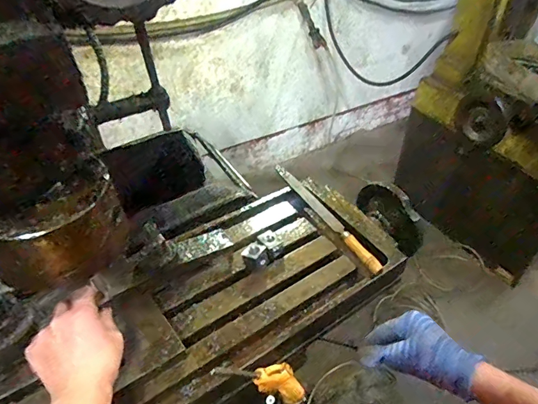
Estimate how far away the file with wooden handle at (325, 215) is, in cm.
69.3
